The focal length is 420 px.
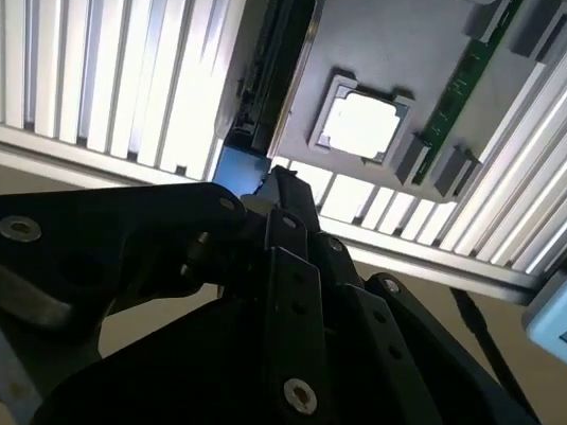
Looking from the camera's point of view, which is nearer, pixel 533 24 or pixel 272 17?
pixel 272 17

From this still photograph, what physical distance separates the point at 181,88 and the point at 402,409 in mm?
283

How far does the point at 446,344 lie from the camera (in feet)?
0.340

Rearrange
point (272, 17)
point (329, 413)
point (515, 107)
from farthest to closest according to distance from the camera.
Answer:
point (515, 107)
point (272, 17)
point (329, 413)

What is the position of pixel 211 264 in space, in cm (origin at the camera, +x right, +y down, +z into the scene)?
(-1.9, 1.3, 10.9)

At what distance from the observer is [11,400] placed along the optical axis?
6.4cm

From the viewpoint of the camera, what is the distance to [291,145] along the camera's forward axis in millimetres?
322

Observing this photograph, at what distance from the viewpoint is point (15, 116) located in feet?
1.034

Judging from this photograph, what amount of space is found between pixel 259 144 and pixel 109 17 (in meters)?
0.191

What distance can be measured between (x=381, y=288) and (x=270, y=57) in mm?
88

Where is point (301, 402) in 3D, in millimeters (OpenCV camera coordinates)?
(3, 30, 67)

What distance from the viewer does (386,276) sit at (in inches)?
4.87

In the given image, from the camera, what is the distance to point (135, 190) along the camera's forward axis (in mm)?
98

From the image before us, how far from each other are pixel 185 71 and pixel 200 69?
1.1 cm

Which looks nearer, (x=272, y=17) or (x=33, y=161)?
(x=272, y=17)

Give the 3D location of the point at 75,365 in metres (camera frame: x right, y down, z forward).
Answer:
(-0.034, 0.025, 0.067)

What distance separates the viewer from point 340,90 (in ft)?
0.962

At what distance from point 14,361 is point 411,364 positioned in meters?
0.071

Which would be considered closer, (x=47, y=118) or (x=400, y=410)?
(x=400, y=410)

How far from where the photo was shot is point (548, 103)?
1.032 ft

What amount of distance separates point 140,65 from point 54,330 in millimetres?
271

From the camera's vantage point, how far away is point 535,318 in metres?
0.389

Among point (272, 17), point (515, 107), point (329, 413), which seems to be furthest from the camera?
point (515, 107)
